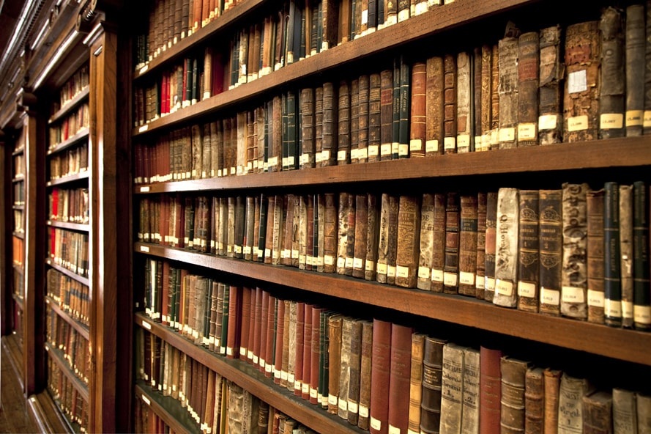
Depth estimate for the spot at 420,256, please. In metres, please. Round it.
Around 0.82m.

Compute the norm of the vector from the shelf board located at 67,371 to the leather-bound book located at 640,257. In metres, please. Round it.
Around 2.32m.

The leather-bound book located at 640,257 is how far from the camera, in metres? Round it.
Around 0.58m.

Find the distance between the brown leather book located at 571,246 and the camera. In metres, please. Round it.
Around 0.64m.

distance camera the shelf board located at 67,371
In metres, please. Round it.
Around 2.13m.

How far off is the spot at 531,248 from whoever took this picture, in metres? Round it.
Around 0.67m.

